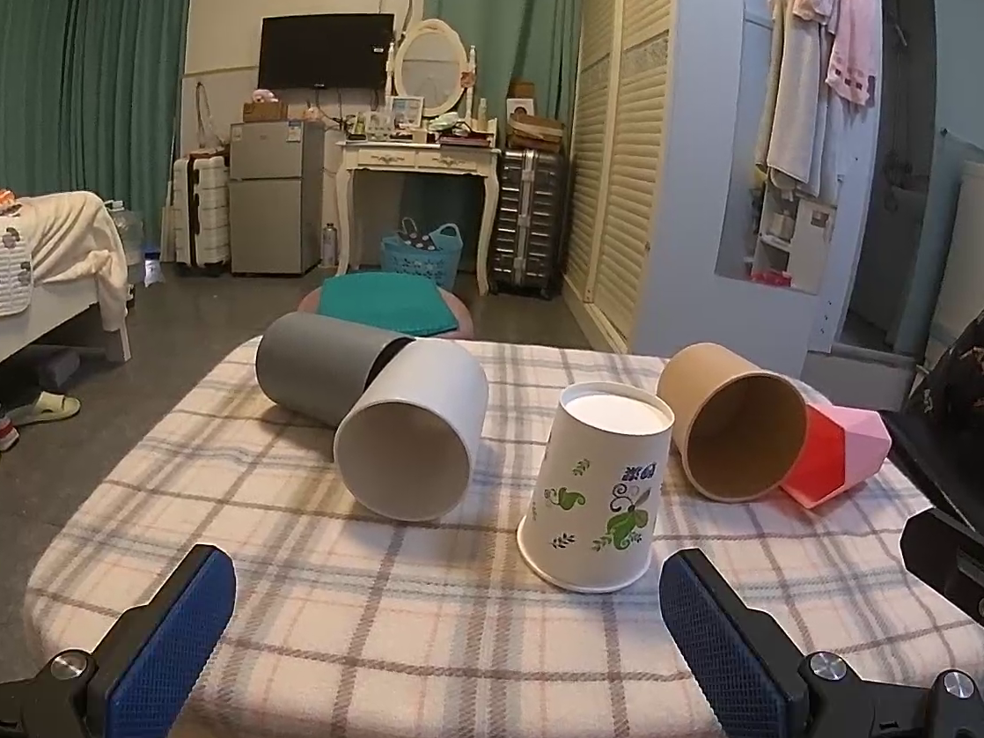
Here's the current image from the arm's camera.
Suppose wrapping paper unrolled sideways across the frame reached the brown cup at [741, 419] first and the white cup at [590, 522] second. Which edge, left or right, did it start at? Right
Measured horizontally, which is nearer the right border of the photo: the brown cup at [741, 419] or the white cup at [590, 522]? The brown cup
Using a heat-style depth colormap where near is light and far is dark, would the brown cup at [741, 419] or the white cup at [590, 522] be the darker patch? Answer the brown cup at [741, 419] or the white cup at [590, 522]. The brown cup
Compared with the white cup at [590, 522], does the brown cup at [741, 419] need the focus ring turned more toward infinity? Yes
